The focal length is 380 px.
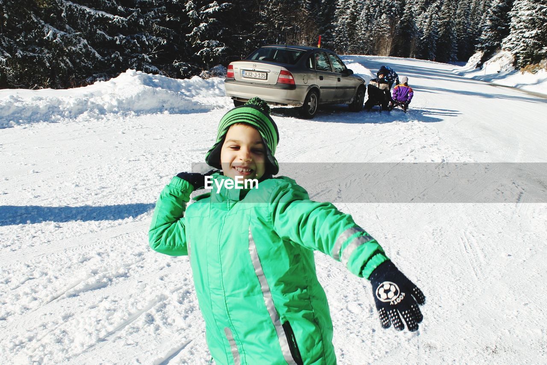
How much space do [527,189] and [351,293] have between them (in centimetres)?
377

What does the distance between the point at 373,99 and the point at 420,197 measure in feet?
21.7

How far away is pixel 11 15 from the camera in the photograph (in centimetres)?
1391

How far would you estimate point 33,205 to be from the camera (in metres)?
4.18

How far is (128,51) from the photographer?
59.0ft

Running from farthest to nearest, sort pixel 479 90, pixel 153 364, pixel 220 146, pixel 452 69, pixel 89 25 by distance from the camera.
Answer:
pixel 452 69 > pixel 479 90 > pixel 89 25 > pixel 153 364 > pixel 220 146

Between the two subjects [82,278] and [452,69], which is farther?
[452,69]

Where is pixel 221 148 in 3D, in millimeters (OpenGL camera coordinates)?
(-232, 149, -1667)

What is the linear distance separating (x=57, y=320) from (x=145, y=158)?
3478 mm

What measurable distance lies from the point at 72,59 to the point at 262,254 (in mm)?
18031

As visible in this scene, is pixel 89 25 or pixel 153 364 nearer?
pixel 153 364

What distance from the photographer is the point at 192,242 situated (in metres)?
1.49

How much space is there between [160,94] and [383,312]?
8.98 m

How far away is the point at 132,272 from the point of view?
10.2 feet

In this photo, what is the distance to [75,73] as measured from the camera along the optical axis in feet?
54.1

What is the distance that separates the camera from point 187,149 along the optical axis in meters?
6.28

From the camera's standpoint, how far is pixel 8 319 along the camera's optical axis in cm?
254

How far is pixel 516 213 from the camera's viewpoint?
14.7ft

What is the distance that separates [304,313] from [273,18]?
1347 inches

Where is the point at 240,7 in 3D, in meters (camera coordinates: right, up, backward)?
(-1.79, 9.57, -20.59)

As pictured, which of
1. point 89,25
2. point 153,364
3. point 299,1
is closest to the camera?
point 153,364

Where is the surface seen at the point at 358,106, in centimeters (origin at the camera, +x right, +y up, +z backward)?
(243, 217, -1080)
